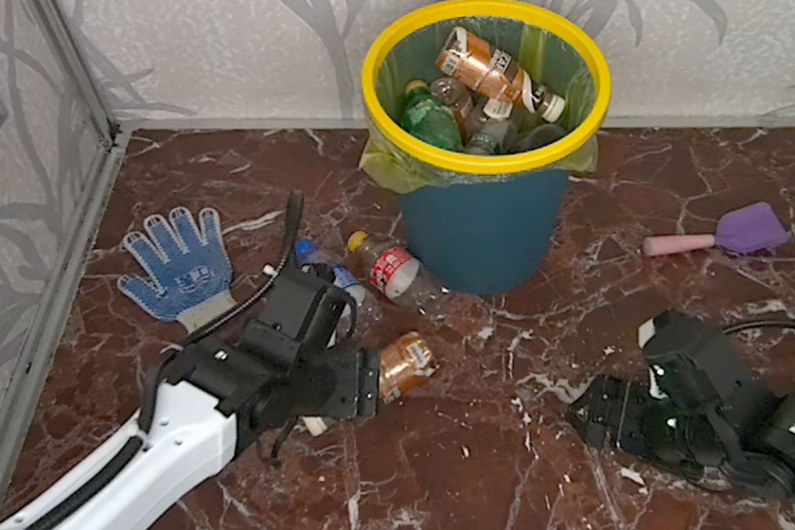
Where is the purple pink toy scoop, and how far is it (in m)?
(747, 230), 1.103 m
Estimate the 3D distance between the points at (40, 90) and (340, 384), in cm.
68.8
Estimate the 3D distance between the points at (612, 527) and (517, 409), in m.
0.166
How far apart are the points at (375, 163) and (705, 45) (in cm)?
58.4
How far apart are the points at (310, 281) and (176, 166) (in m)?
0.637
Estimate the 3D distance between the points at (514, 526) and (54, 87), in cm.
88.2
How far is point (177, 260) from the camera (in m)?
1.079
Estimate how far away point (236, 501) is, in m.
0.865
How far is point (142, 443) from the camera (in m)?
0.511
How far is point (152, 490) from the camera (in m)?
0.503
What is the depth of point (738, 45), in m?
1.183
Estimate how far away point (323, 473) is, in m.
0.888
